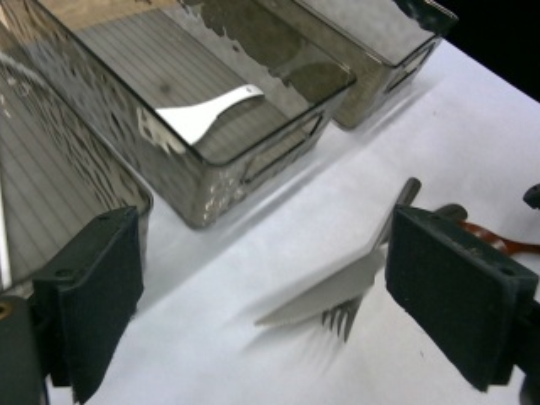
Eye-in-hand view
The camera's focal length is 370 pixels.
1. Depth to the metal knife seen at column 338, row 282, please. Measure in meters.
about 0.252 meters
2. Which is farther out, the white spoon seen at column 205, row 115 or pixel column 529, row 341?
the white spoon seen at column 205, row 115
3. Please tell me the depth of the fork seen at column 338, row 319 as seen from the camera. Measure in meters.
about 0.255 meters
4. Which is further off, pixel column 356, row 265 or pixel column 505, row 58?
pixel column 505, row 58
5. Which one is farther, camera-wise: pixel column 421, row 313 or pixel column 282, row 326?
pixel column 282, row 326
6. What is the direct line distance between the white spoon seen at column 205, row 115 and the metal knife seen at column 338, row 282, in meters?
about 0.168 meters
7. For my depth test, please say which of pixel column 441, row 252 and pixel column 78, row 145 is the farther object.
pixel column 78, row 145
